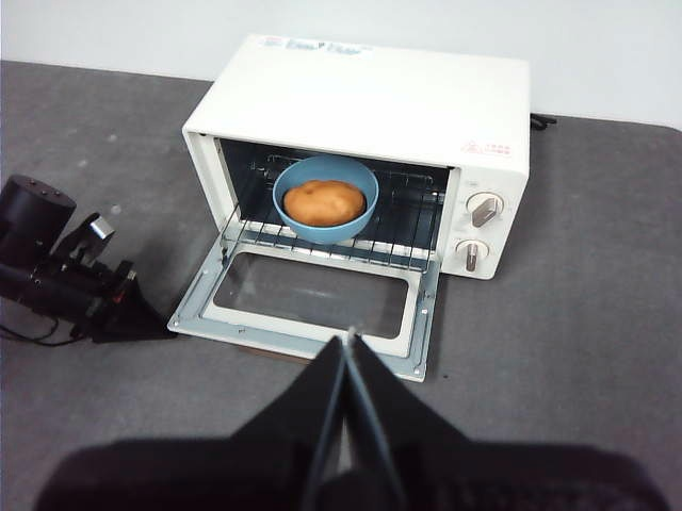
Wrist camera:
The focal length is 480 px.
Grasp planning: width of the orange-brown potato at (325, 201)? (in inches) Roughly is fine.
Just about 2 in.

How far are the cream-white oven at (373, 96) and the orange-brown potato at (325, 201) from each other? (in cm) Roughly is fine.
My estimate is 13 cm.

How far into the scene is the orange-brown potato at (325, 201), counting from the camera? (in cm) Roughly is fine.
Close to 53 cm.

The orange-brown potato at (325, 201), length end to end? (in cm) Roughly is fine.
I'd say 9 cm.

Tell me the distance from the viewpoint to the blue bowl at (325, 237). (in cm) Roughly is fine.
About 53 cm from the camera.

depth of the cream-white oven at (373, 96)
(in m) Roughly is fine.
Approximately 0.53 m.

